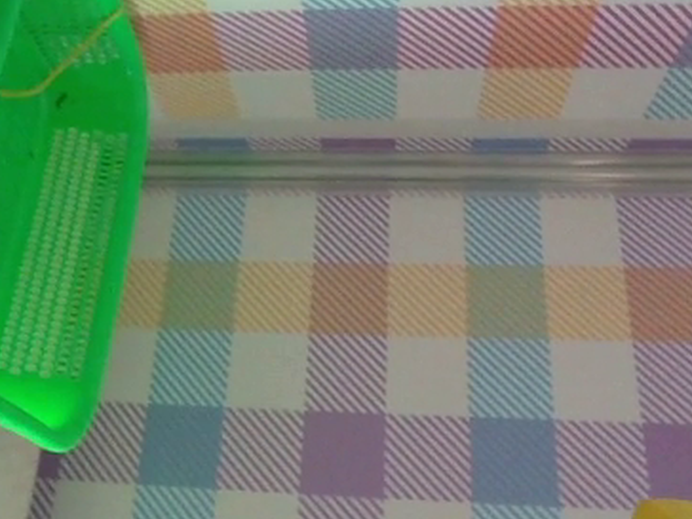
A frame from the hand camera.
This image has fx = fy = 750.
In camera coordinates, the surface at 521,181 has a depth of 896 millimetres.
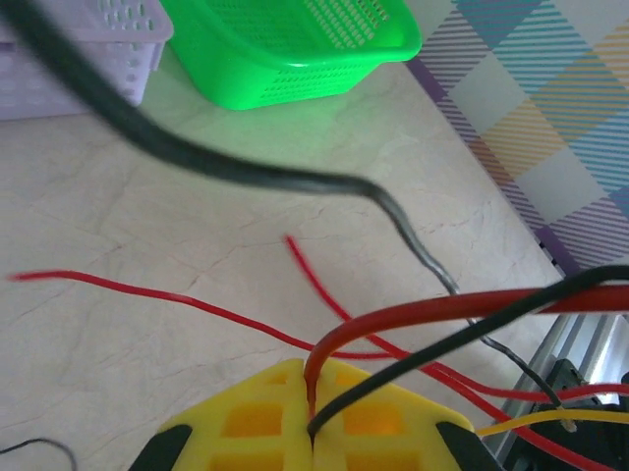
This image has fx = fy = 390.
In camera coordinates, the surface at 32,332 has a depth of 214 millimetres.
